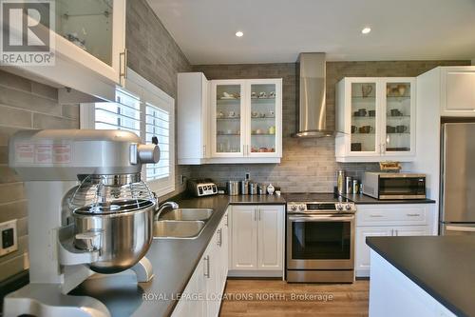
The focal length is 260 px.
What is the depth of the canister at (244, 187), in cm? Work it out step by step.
Edges: (244, 179), (244, 195)
True size ≈ 20.4 cm
Apparent size = 195 - 179 = 16 px
Depth = focal length × true size / apparent size = 260 × 20.4 / 16 = 331.5 cm
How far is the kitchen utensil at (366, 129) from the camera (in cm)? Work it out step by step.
Edges: (358, 129), (372, 129)
True size ≈ 17.3 cm
Apparent size = 372 - 358 = 14 px
Depth = focal length × true size / apparent size = 260 × 17.3 / 14 = 321.3 cm
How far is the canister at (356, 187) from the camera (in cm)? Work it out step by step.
Edges: (355, 179), (355, 194)
True size ≈ 19.6 cm
Apparent size = 194 - 179 = 15 px
Depth = focal length × true size / apparent size = 260 × 19.6 / 15 = 339.7 cm
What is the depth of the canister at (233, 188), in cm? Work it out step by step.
Edges: (233, 180), (233, 195)
True size ≈ 19.9 cm
Apparent size = 195 - 180 = 15 px
Depth = focal length × true size / apparent size = 260 × 19.9 / 15 = 344.9 cm
